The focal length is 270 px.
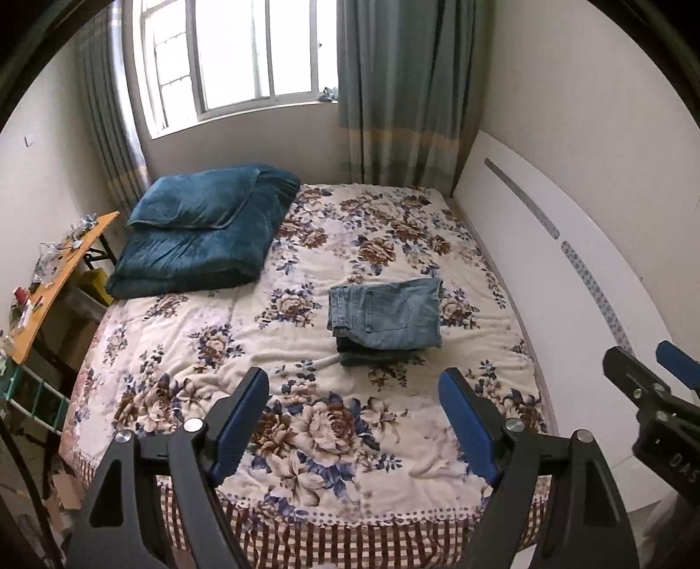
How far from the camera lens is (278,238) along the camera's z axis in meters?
1.209

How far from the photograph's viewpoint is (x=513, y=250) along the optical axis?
40.34 inches

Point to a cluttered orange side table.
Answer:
(48, 280)

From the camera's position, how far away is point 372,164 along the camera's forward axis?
5.248 feet

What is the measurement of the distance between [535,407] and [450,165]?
4.794ft

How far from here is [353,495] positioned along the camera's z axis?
0.547m

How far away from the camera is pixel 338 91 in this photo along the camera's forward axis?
4.062 ft

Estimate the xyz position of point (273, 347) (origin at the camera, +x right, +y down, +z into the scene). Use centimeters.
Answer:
(-25.8, 16.3, 84.0)

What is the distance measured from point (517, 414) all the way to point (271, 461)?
74.0 centimetres

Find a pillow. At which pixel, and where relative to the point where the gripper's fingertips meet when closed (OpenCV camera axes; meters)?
[193,198], offset (-0.755, -0.501, 0.919)

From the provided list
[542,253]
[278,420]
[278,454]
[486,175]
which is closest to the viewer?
[278,454]

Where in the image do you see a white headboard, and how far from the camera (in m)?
(569, 272), 0.706 m

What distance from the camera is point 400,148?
60.05 inches

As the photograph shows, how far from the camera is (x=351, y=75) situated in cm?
113.1

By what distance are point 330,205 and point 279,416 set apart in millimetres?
1086

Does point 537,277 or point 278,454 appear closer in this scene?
point 278,454

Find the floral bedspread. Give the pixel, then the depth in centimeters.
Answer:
[306, 394], 73.6 centimeters

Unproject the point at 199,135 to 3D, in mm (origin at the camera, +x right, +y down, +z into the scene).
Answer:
(-1089, -1147, 1423)

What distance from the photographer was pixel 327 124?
146.2 centimetres

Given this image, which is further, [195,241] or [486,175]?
[486,175]

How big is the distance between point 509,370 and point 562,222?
57.4 centimetres
